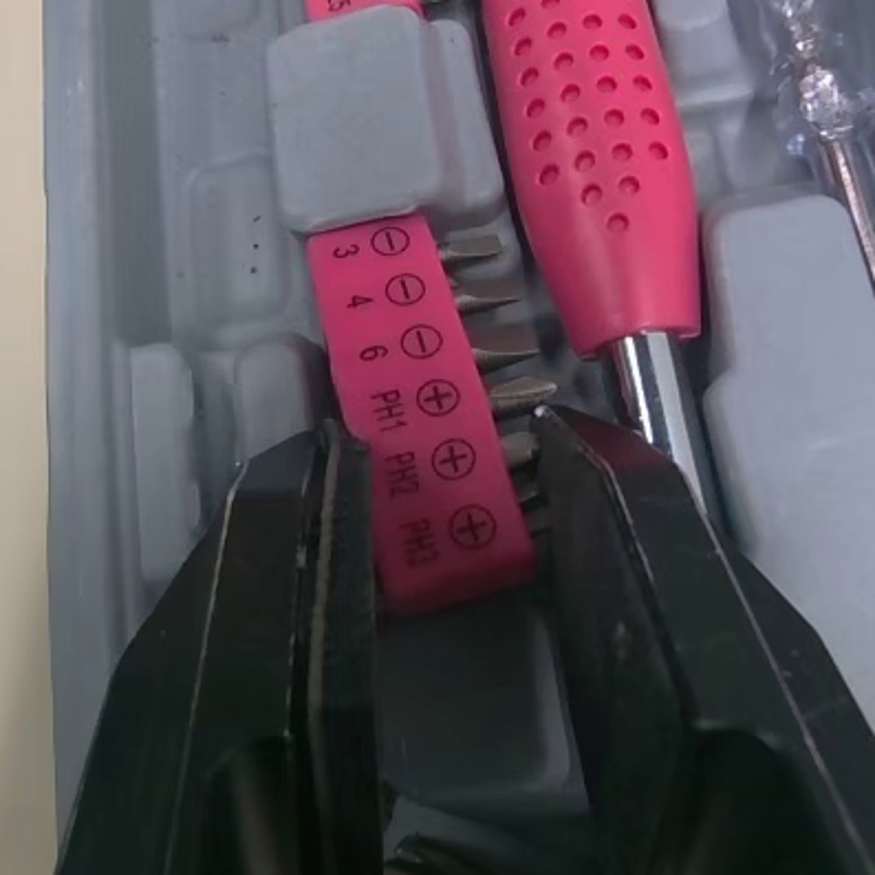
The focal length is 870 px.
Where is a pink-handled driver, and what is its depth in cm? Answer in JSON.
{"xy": [569, 109], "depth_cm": 10.6}
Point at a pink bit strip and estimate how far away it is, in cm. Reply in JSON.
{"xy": [397, 351], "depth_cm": 10.6}
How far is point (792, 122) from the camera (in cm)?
10.8
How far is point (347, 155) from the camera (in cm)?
11.2
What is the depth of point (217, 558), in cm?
7.0
